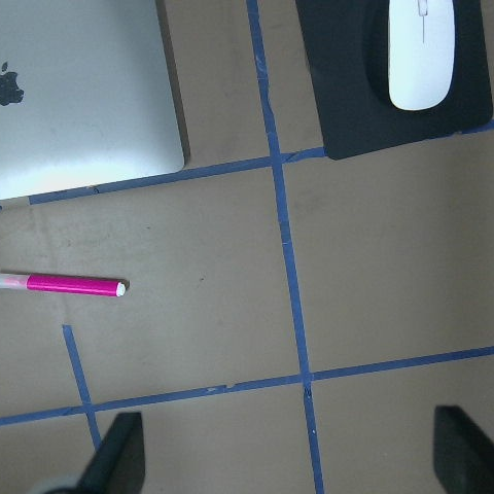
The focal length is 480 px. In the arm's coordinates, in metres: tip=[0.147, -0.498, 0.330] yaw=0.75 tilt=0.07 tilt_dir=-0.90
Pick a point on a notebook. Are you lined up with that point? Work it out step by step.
Notebook: pixel (43, 93)
Spot straight below the gripper: (264, 244)
Offset right in the image ≈ -0.204 m
Offset up in the image ≈ 0.153 m
Image right, in the arm's axes = (cos(yaw), sin(yaw)) = (cos(0.75), sin(0.75)) = (0.732, 0.682)
Image up, in the arm's axes = (-sin(yaw), cos(yaw)) = (-0.682, 0.732)
Move = offset right × image right + offset up × image up = -0.204 × (0.732, 0.682) + 0.153 × (-0.682, 0.732) = (-0.254, -0.027) m
Target = tip + move = (0.147, -0.498) + (-0.254, -0.027) = (-0.107, -0.525) m
Distance to move = √((-0.254)² + (-0.027)²) = 0.255 m
Lined up (within 0.02 m)? 0.255 ≥ 0.02, so no
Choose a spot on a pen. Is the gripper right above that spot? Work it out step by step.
Pen: pixel (59, 283)
Spot straight below the gripper: (264, 244)
Offset right in the image ≈ -0.212 m
Offset up in the image ≈ -0.034 m
Image right, in the arm's axes = (cos(yaw), sin(yaw)) = (cos(0.75), sin(0.75)) = (0.732, 0.682)
Image up, in the arm's axes = (-sin(yaw), cos(yaw)) = (-0.682, 0.732)
Move = offset right × image right + offset up × image up = -0.212 × (0.732, 0.682) + (-0.034) × (-0.682, 0.732) = (-0.132, -0.169) m
Target = tip + move = (0.147, -0.498) + (-0.132, -0.169) = (0.015, -0.667) m
Distance to move = √((-0.132)² + (-0.169)²) = 0.214 m
Lined up (within 0.02 m)? 0.214 ≥ 0.02, so no
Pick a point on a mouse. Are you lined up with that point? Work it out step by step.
Mouse: pixel (422, 53)
Spot straight below the gripper: (264, 244)
Offset right in the image ≈ 0.146 m
Offset up in the image ≈ 0.177 m
Image right, in the arm's axes = (cos(yaw), sin(yaw)) = (cos(0.75), sin(0.75)) = (0.732, 0.682)
Image up, in the arm's axes = (-sin(yaw), cos(yaw)) = (-0.682, 0.732)
Move = offset right × image right + offset up × image up = 0.146 × (0.732, 0.682) + 0.177 × (-0.682, 0.732) = (-0.014, 0.229) m
Target = tip + move = (0.147, -0.498) + (-0.014, 0.229) = (0.133, -0.269) m
Distance to move = √((-0.014)² + 0.229²) = 0.229 m
Lined up (within 0.02 m)? 0.229 ≥ 0.02, so no
